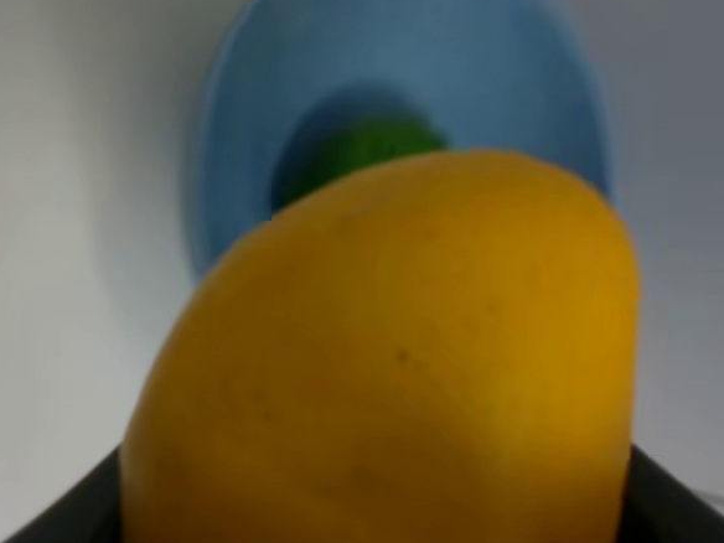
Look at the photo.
Query: Camera distance of pixel (406, 103), in mm? No need to be exact. Leave out the unit.
Result: 361
Query: How far is it from pixel (657, 298) over to pixel (291, 175), in mm? No need to be exact. Leave out the unit.
Result: 182
Query: What's the distance from my viewpoint to pixel (71, 313), in mm? No need to be exact. Leave out the unit.
Result: 301
